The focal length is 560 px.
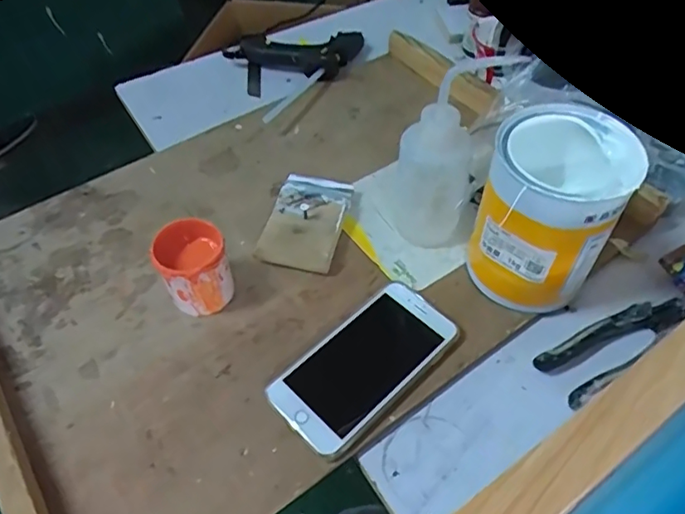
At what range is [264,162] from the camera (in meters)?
0.628

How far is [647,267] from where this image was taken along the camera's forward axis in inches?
20.42

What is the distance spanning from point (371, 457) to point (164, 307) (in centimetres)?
22.3

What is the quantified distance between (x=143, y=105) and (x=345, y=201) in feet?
0.967

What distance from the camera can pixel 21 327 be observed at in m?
0.474

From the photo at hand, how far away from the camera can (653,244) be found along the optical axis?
0.544 m

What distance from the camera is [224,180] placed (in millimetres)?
607

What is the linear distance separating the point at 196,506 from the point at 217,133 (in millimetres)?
408

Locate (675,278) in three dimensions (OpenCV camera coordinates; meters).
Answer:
(0.295, 0.019, 0.492)

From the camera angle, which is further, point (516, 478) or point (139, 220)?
point (139, 220)

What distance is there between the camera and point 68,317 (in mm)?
484

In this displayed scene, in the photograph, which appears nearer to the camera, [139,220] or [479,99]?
[139,220]

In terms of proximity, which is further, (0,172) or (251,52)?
(0,172)

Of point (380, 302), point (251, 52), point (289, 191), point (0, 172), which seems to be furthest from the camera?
point (0, 172)

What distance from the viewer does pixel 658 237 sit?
55.2 centimetres

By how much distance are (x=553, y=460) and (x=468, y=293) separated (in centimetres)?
24.6

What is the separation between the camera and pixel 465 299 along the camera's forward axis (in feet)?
1.646

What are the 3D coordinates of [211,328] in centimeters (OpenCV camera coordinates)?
(-11.4, 6.2, 48.2)

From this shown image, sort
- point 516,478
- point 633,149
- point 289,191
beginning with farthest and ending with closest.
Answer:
point 289,191 > point 633,149 > point 516,478

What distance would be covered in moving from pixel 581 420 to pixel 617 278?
0.898 ft

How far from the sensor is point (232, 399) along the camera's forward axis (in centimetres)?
43.4

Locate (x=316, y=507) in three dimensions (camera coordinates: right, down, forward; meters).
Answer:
(-0.022, 0.212, 0.470)

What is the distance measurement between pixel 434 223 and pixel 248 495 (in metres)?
0.278
